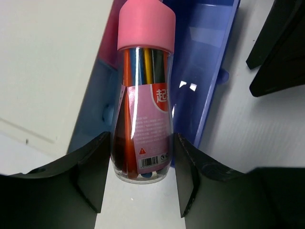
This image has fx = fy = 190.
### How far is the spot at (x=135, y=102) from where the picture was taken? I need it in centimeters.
Around 12.6 cm.

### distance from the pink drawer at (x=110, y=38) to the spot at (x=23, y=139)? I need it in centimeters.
roughly 10.2 cm

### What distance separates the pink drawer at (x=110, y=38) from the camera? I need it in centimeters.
That's 13.7 cm.

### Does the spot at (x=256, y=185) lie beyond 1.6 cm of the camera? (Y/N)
Y.

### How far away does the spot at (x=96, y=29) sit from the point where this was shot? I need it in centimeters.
13.2 cm from the camera.

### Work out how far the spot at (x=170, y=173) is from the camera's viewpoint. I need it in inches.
I'd estimate 10.4 in.

